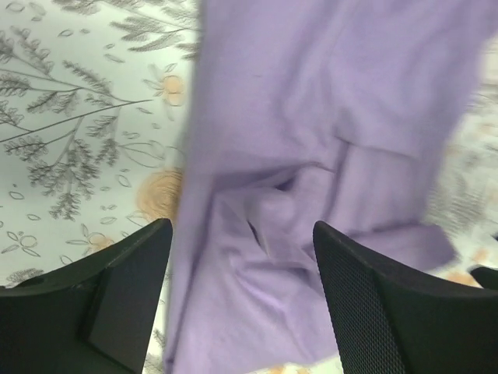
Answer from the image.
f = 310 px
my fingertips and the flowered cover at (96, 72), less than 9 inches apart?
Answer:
Yes.
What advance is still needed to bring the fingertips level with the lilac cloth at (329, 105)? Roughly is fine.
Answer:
That'd be 5 inches.
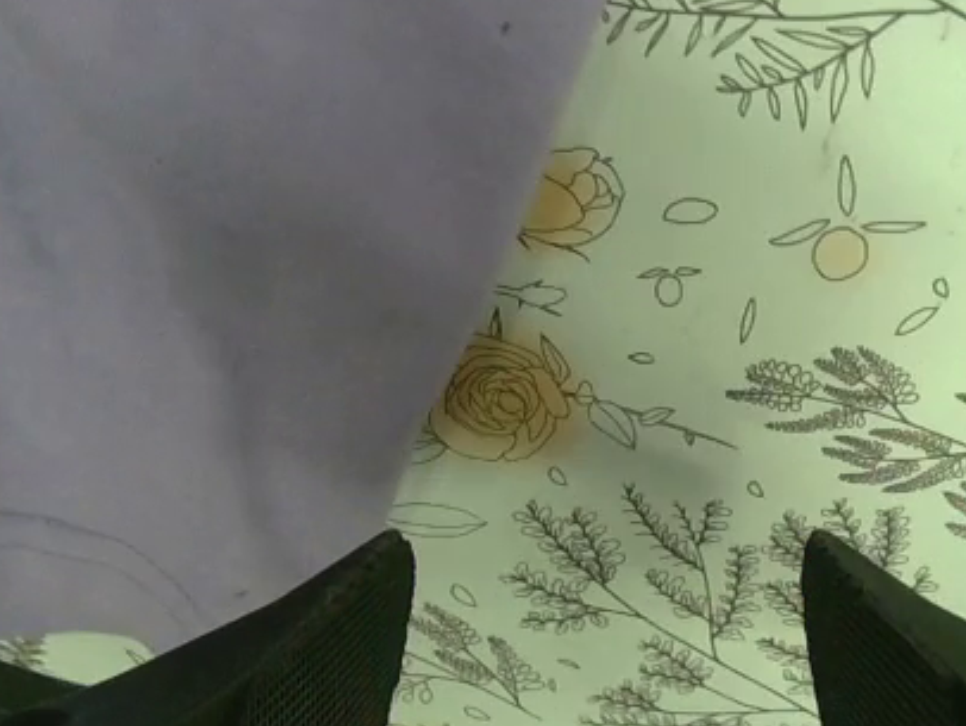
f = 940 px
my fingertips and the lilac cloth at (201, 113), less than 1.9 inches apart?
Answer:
No.
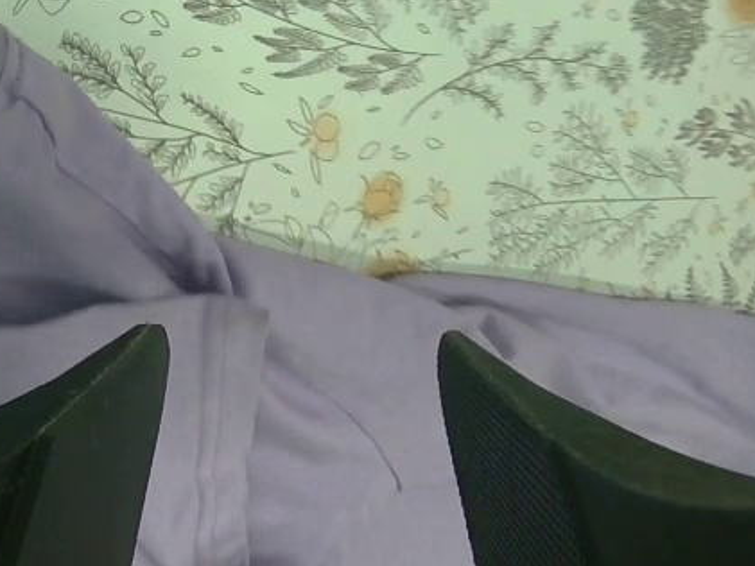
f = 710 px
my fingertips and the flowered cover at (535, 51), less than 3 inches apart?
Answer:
No.
